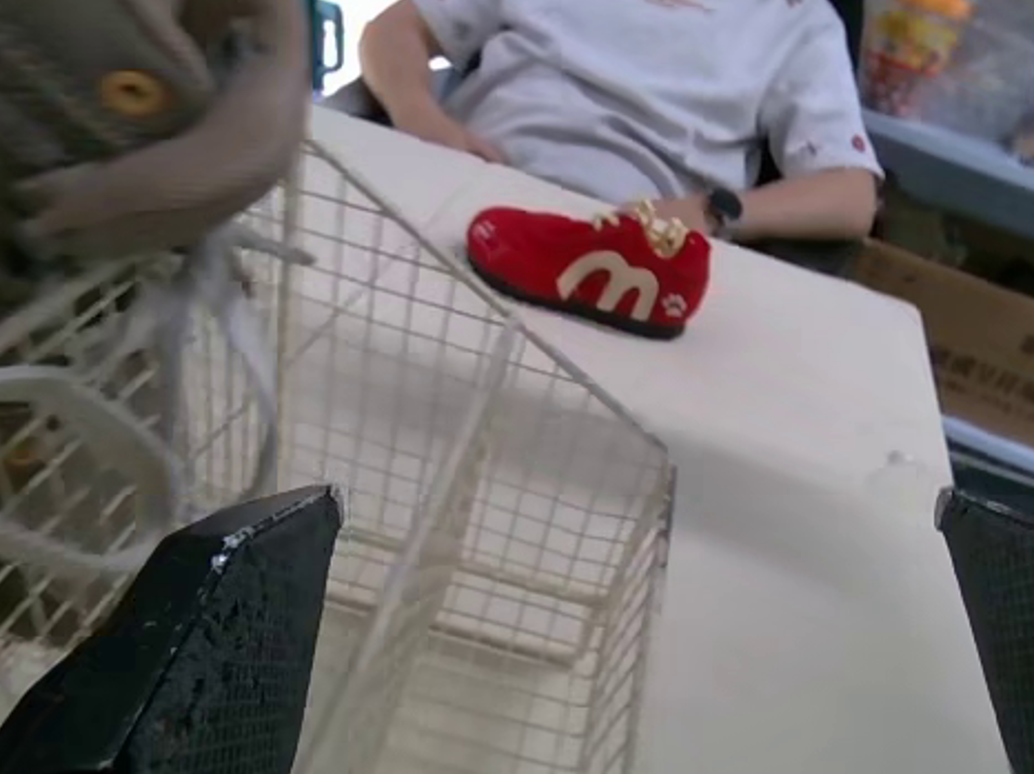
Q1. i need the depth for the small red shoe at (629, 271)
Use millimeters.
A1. That's 565 mm.

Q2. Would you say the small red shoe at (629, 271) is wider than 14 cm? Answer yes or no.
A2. no

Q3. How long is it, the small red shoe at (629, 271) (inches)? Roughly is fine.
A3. 6 in.

